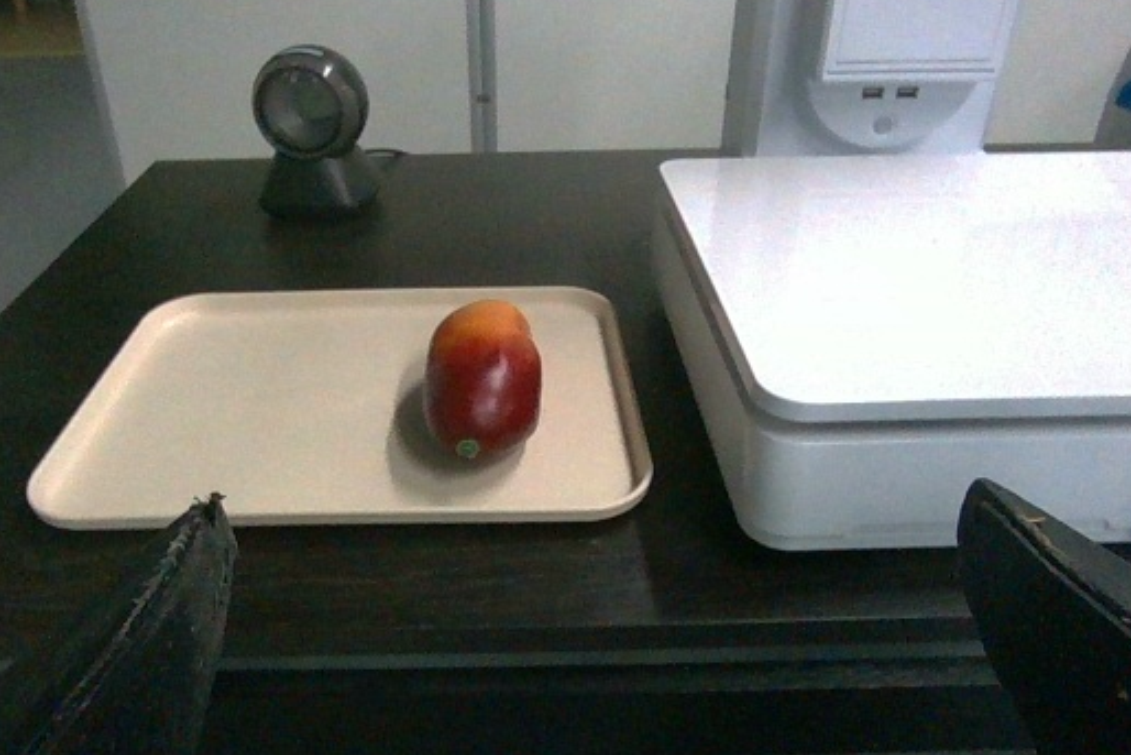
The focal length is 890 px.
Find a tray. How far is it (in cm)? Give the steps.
Position in the image: (229, 410)
Opposite edges: (76, 412), (637, 403)
Span in the image = √((637 − 76)² + (412 − 403)²) = 561 px
Actual span ≈ 30.5 cm
Distance from the camera = focal length × actual span / span in the image = 890 × 30.5 / 561 = 48.4 cm
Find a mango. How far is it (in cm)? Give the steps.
Position in the image: (485, 377)
Opposite edges: (425, 380), (542, 380)
Span in the image = 542 − 425 = 117 px
Actual span ≈ 5.8 cm
Distance from the camera = focal length × actual span / span in the image = 890 × 5.8 / 117 = 44.1 cm
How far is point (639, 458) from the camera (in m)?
0.442
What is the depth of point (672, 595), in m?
0.375
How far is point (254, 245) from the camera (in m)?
0.693
